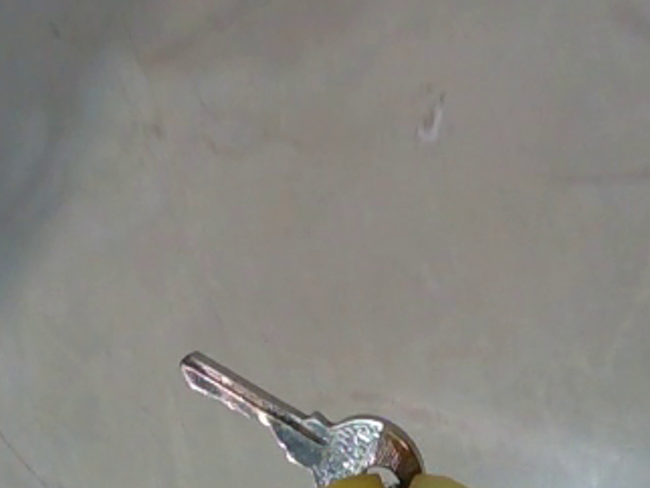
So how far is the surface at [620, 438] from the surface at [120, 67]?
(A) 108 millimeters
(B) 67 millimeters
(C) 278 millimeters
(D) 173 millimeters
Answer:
(D)
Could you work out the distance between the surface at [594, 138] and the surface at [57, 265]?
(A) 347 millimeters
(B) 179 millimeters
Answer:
(B)
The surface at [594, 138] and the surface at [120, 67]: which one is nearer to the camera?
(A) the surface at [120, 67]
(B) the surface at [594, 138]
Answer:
(B)
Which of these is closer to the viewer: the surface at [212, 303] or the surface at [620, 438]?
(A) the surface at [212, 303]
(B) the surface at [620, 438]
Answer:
(B)
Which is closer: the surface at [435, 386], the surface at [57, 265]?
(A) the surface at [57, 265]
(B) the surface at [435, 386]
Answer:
(B)
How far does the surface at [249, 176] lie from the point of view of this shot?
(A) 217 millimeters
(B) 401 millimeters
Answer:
(A)
